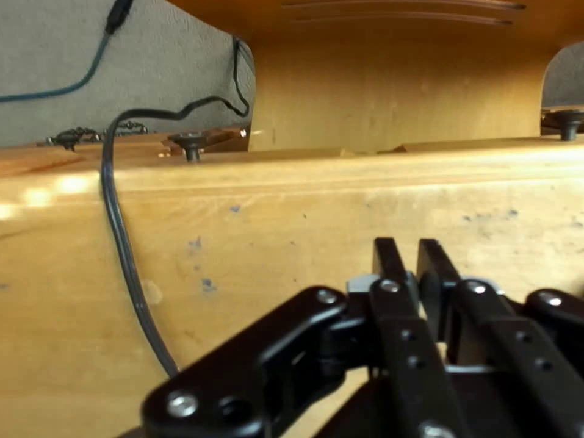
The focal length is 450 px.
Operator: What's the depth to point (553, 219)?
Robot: 0.222 metres.
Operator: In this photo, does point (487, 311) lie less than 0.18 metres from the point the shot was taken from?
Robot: Yep.
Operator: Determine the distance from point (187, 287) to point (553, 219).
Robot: 0.204 metres.
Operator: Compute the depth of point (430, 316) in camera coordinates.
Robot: 0.141 metres.
